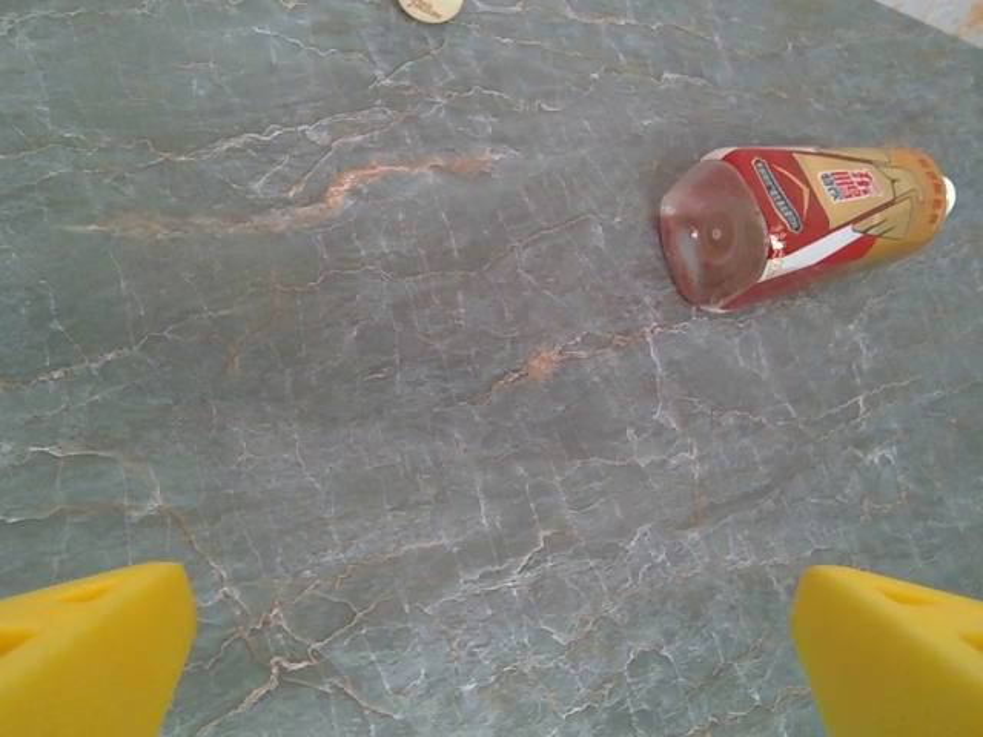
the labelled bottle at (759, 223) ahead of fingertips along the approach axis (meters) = 0.189
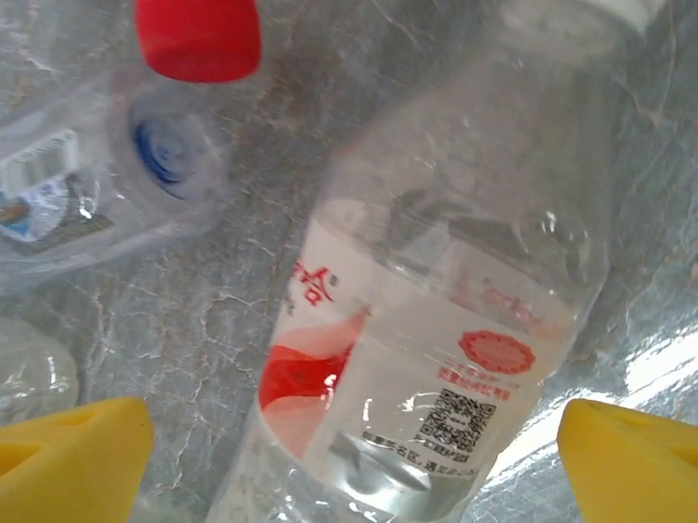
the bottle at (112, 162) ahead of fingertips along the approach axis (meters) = 0.043
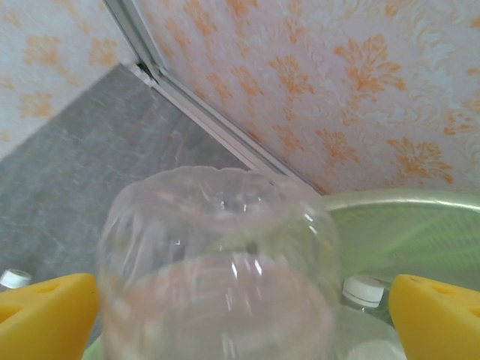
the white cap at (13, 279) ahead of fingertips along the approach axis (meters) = 0.206
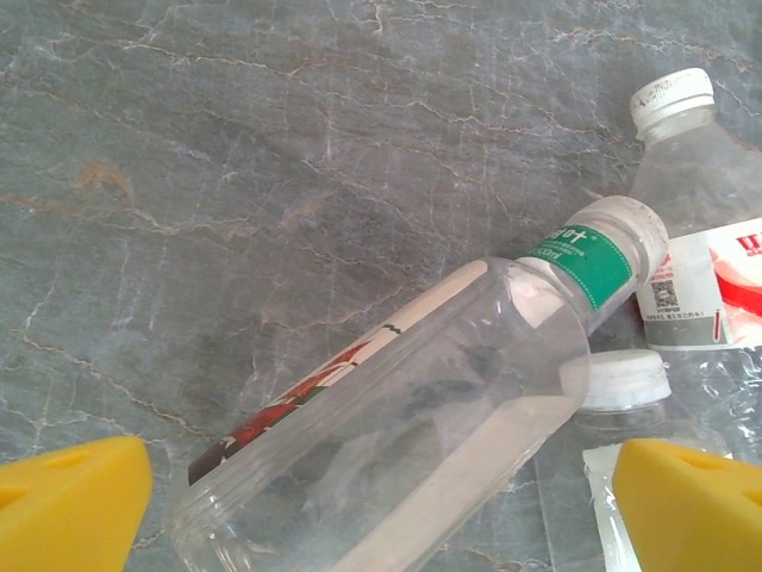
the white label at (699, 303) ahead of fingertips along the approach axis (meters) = 0.104
